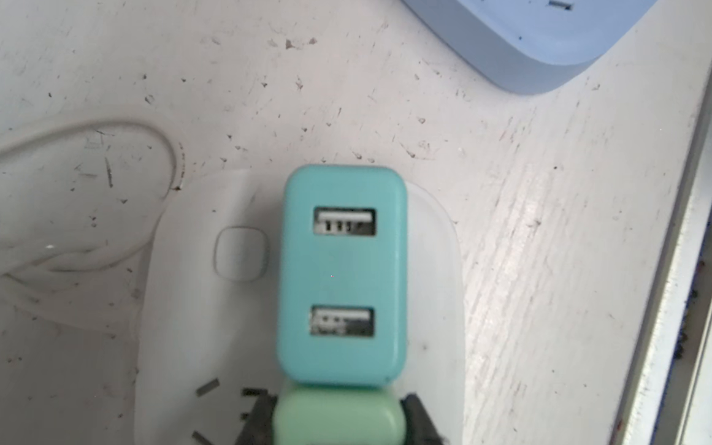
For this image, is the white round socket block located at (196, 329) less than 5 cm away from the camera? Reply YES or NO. NO
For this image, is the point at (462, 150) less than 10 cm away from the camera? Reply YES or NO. NO
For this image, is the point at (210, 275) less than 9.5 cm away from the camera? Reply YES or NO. NO
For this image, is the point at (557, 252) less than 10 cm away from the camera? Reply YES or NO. NO
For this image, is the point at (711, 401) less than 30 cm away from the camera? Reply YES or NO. YES
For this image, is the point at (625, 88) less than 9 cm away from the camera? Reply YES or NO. NO
